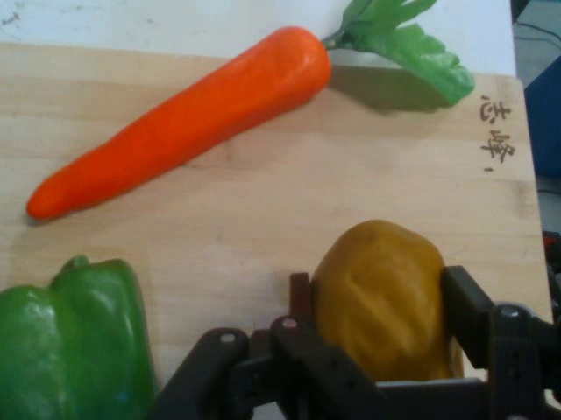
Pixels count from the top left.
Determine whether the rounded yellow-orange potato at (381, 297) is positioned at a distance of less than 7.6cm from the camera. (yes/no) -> No.
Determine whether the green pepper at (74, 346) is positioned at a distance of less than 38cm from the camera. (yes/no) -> Yes.
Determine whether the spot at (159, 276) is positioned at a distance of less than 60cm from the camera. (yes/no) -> Yes.
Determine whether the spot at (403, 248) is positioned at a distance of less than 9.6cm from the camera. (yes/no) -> No.
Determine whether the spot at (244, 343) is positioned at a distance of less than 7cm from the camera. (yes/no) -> No.
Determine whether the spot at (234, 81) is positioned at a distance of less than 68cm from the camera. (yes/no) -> Yes.
